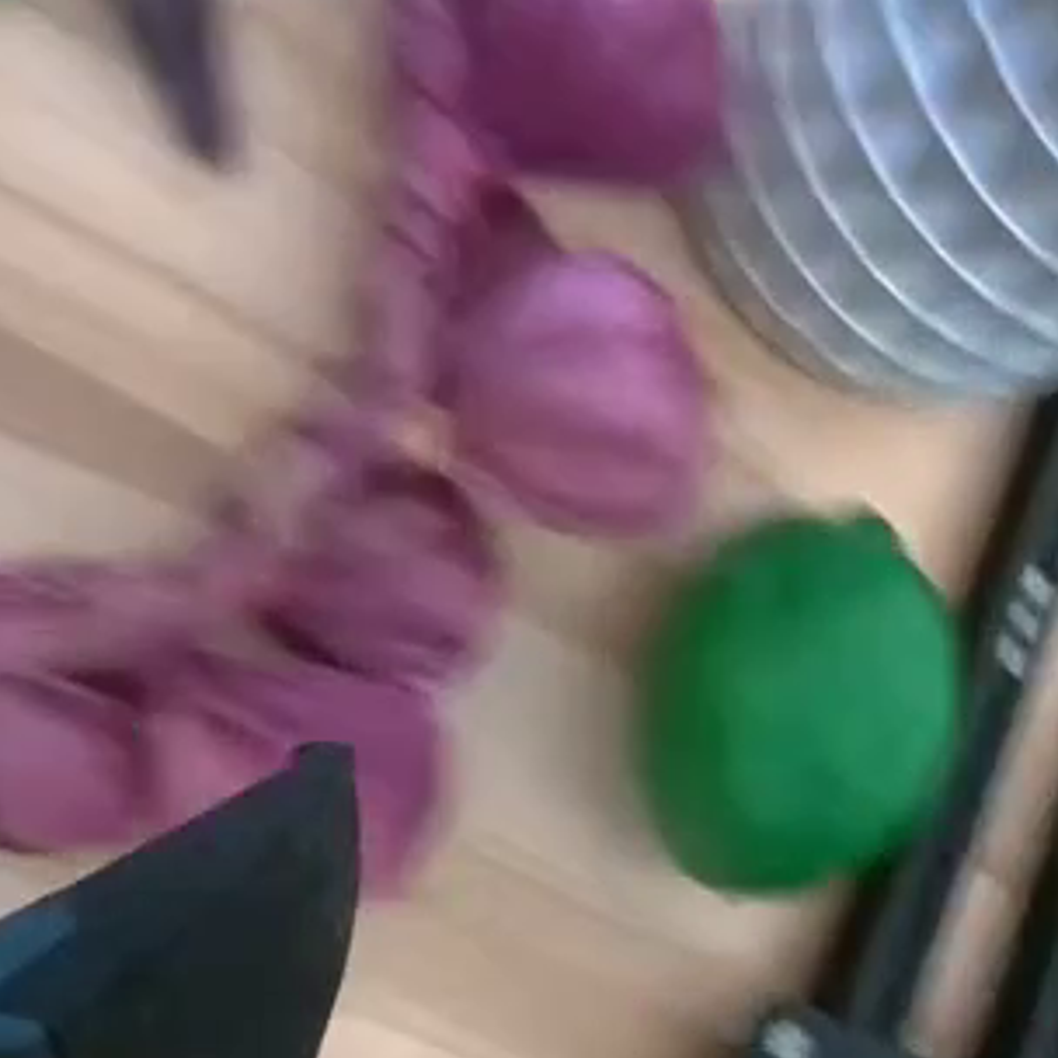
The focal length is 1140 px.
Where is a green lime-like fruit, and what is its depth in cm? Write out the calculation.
Position in the image: (798, 680)
Opposite edges: (789, 519), (805, 884)
Size in pixels = √((805 - 789)² + (884 - 519)²) = 365 px
Physical size ≈ 7.6 cm
Distance from the camera = focal length · physical size / size in pixels = 1140 · 7.6 / 365 = 23.7 cm
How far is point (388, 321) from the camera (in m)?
0.203
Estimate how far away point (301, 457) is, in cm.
19.9
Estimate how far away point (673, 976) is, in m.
0.267
